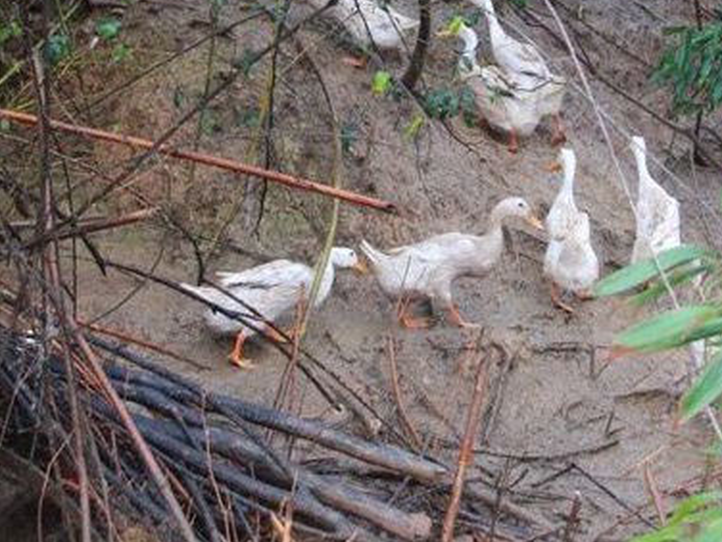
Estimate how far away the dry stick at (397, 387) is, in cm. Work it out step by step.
Edges: (388, 334), (416, 449)
Physical size ~ 33.8 cm
Size in pixels = sqrt((416 - 388)**2 + (449 - 334)**2) = 118 px
Focal length ~ 1490 px
Distance from the camera = focal length * physical size / size in pixels = 1490 * 33.8 / 118 = 426.8 cm
